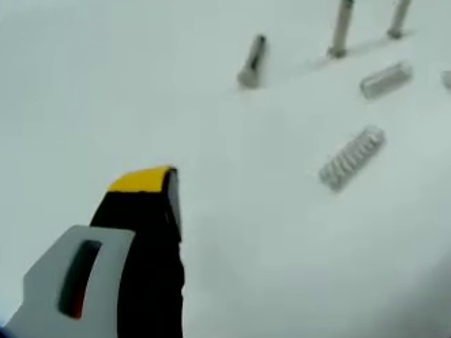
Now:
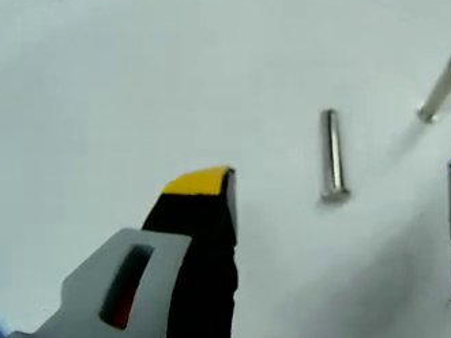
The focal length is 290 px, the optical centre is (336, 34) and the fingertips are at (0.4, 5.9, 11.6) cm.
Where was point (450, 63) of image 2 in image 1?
[346, 0]
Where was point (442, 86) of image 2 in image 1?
[340, 22]
